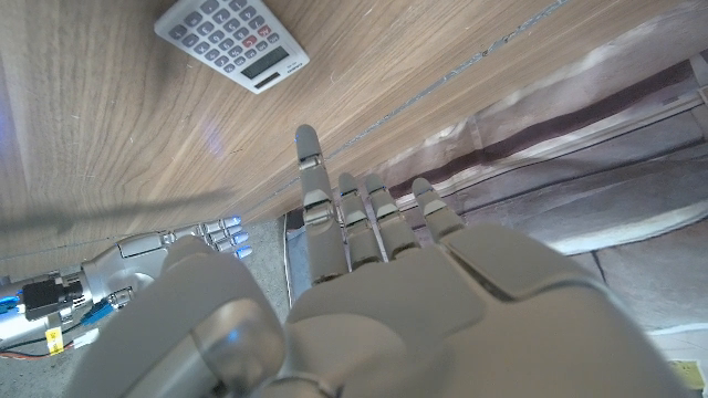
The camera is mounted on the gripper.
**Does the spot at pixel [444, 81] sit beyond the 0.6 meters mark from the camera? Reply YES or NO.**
NO

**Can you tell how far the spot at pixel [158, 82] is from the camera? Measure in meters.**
Around 0.174 meters.

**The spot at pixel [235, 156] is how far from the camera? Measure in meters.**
0.327 meters.

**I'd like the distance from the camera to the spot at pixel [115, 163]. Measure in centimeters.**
Somewhere near 24.9 centimeters.

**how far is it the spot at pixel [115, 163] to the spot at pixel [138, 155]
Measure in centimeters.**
I get 2.4 centimeters.

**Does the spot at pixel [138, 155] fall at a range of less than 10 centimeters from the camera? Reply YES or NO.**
NO

